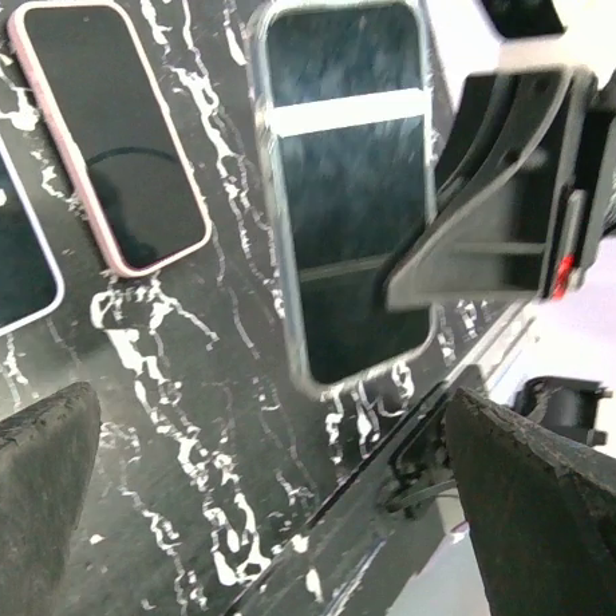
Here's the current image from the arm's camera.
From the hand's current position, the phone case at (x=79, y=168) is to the left.
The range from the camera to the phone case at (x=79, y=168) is 306 mm.
